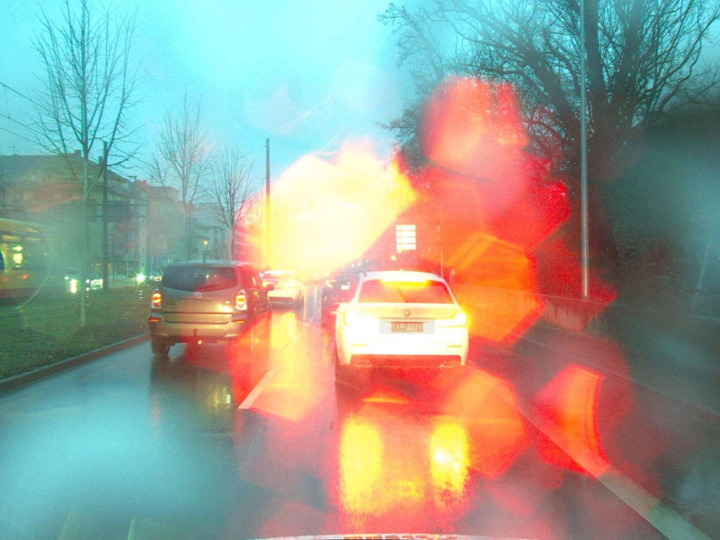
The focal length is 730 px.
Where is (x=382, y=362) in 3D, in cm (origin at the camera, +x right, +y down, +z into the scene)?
(29, 111, 915)

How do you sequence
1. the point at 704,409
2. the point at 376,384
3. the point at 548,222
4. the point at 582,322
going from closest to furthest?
1. the point at 704,409
2. the point at 376,384
3. the point at 582,322
4. the point at 548,222

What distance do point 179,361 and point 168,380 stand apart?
32cm

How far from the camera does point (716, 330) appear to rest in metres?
9.61

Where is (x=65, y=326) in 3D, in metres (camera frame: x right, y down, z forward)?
(-7.22, 1.31, 17.81)

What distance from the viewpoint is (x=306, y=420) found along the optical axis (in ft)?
29.6

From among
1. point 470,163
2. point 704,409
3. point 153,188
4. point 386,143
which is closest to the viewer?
point 704,409

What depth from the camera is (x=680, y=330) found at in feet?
35.2

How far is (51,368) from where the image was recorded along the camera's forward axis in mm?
10272

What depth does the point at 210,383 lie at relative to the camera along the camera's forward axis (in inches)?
455

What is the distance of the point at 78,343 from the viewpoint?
1305cm

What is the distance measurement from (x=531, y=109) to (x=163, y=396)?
1414 centimetres

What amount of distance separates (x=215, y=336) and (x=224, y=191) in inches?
970

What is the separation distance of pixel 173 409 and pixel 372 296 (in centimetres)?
422

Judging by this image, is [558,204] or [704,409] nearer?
[704,409]

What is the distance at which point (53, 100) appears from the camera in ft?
51.0

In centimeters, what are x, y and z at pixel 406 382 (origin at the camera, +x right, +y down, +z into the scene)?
(58, 134, 915)

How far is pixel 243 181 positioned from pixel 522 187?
14.1 m

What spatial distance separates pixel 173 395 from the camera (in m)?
11.5

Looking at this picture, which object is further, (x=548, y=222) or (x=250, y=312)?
(x=548, y=222)

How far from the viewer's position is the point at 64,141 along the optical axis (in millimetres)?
15754

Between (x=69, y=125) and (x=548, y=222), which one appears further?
(x=548, y=222)

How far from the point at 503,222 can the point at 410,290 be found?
2092cm
